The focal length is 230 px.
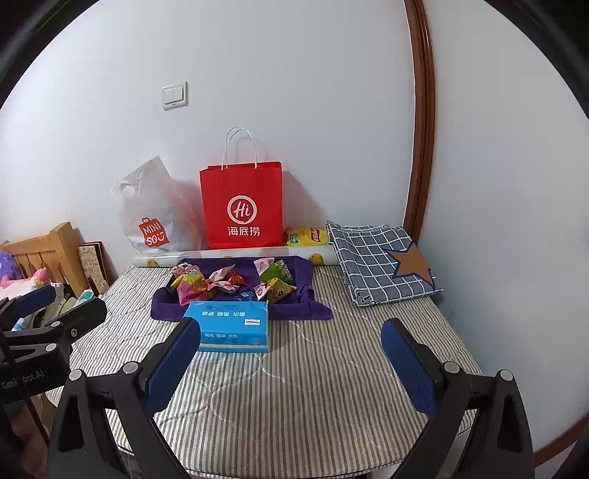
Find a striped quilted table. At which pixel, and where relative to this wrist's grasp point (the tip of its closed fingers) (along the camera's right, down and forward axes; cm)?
[313,376], offset (3.5, 16.1, 20.6)

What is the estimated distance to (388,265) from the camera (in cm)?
58.3

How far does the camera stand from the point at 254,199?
1.968ft

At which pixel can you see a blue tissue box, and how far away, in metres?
(230, 326), 0.357 metres

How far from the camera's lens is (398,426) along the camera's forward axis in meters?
0.238

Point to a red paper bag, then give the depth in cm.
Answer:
[243,205], 60.9 cm

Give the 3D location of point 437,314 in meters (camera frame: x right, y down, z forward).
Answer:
(0.357, 0.144, 0.457)

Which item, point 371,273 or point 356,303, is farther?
point 371,273

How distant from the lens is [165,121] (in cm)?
55.1

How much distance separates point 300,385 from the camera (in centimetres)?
31.8

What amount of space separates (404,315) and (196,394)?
17.84 inches

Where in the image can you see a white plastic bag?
(151,214)

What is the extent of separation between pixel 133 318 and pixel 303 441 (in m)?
0.445

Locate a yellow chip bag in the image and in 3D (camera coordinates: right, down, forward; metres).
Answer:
(307,236), at (0.053, -0.063, 0.722)

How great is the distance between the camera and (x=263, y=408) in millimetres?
281

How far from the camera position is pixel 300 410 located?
28.0 cm

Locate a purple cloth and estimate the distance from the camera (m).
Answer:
(306, 306), 0.450 m

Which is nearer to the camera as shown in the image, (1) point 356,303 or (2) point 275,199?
(1) point 356,303

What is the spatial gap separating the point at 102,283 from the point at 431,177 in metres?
1.309

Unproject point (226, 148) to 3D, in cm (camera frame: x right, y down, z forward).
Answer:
(-20.1, -33.1, 62.3)

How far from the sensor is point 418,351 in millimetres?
76

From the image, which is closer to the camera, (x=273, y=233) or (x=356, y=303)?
(x=356, y=303)

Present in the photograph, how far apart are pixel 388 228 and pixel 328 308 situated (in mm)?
383
